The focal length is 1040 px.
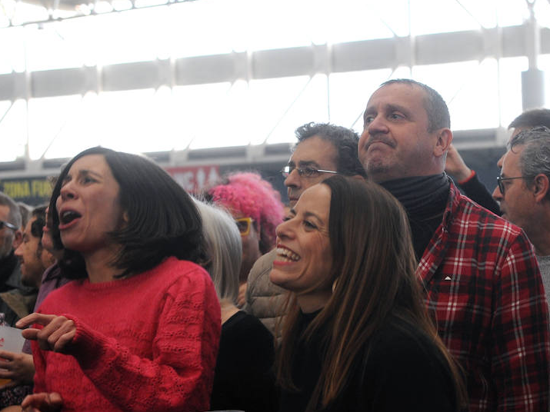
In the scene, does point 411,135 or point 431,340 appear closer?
point 431,340

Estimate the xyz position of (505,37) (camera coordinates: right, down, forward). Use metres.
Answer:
(3.87, -2.83, 17.41)

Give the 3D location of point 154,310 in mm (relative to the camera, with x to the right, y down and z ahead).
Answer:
(-268, 232, 2330)

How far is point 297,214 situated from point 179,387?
0.46 metres

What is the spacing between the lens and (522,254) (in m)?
2.70

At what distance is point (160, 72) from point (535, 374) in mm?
18175

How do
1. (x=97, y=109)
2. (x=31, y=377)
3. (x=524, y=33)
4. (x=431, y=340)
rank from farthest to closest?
1. (x=97, y=109)
2. (x=524, y=33)
3. (x=31, y=377)
4. (x=431, y=340)

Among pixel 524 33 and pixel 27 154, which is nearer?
pixel 524 33

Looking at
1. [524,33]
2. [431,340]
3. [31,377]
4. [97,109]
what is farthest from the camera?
[97,109]

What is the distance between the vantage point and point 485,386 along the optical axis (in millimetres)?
2612

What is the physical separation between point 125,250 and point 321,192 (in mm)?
483

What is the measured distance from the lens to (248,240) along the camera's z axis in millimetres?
3709

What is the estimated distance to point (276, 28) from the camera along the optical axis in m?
19.3

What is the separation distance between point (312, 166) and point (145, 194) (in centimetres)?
87

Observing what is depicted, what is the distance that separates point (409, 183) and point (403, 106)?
0.79 ft

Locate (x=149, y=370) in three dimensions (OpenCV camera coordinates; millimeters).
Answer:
(-259, 341, 2163)

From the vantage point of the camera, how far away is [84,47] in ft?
69.7

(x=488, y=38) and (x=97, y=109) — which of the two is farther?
(x=97, y=109)

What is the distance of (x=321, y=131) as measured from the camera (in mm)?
3332

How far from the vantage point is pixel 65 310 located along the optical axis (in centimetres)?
250

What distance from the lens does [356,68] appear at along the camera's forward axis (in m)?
18.5

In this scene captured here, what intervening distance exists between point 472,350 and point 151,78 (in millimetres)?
18251

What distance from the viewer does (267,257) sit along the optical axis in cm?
310
